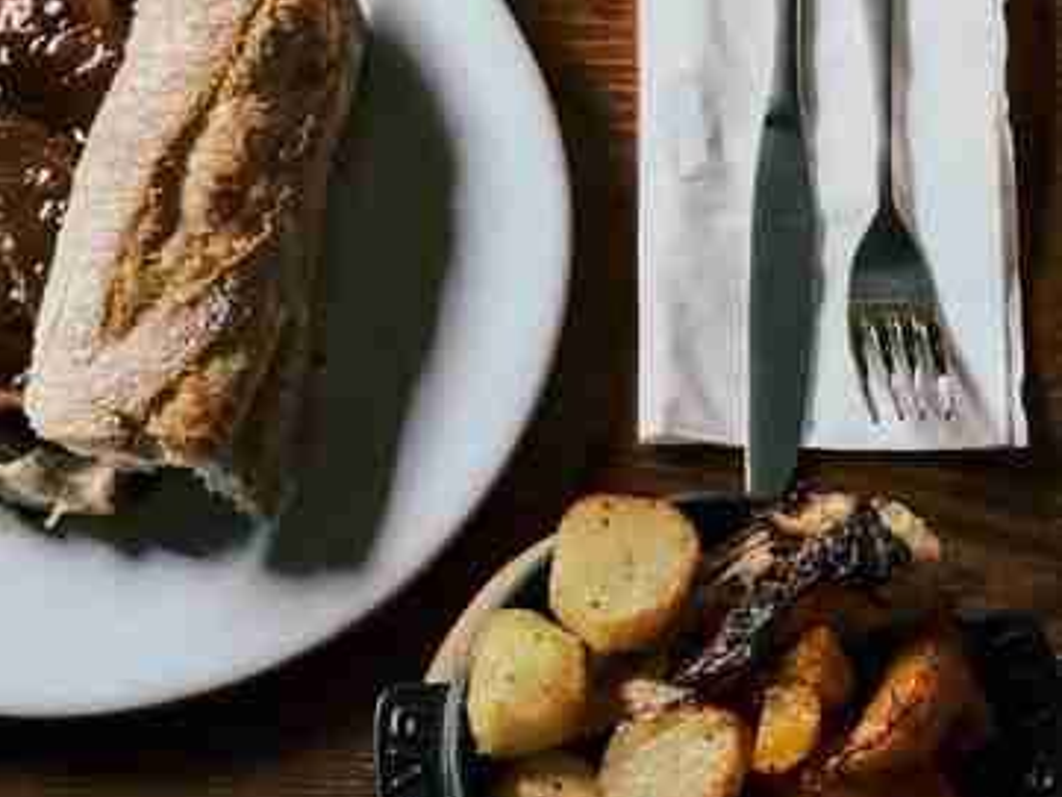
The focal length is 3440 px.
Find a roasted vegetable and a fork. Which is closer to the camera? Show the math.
Roasted vegetable: pixel (801, 574), depth ≈ 87.4 cm
Fork: pixel (889, 245), depth ≈ 103.1 cm
Compare the depths: 87.4 < 103.1
Answer: roasted vegetable
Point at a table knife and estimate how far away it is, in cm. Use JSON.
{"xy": [781, 177], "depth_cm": 104.1}
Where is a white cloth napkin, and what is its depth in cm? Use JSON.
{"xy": [839, 95], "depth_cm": 105.7}
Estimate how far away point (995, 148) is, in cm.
104.4
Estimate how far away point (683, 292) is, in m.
1.030
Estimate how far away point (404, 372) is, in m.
1.013
